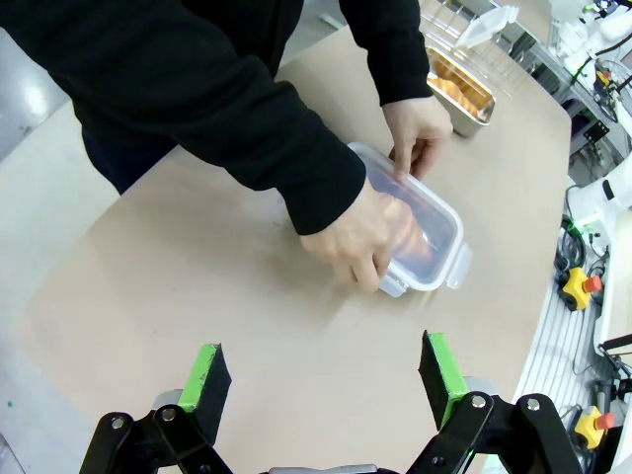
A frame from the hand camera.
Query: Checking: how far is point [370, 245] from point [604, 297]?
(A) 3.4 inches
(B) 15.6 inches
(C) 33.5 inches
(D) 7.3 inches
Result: C
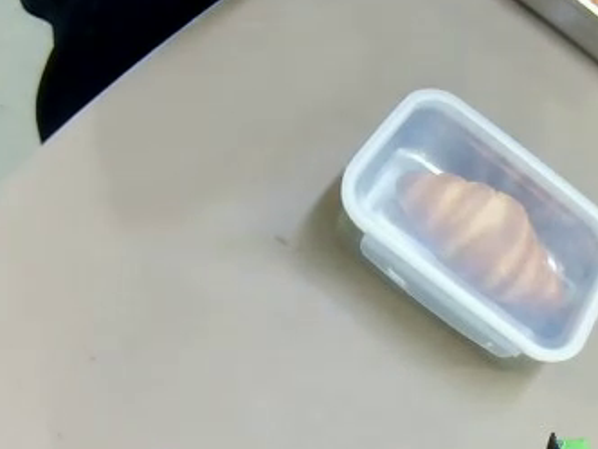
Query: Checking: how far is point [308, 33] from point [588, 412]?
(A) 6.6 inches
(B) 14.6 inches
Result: B
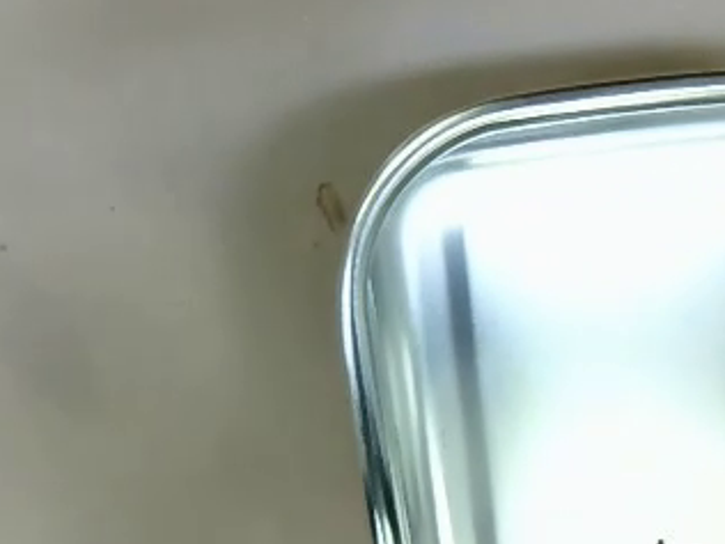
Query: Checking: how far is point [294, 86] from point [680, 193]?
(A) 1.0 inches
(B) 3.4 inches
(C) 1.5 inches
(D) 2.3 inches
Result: B
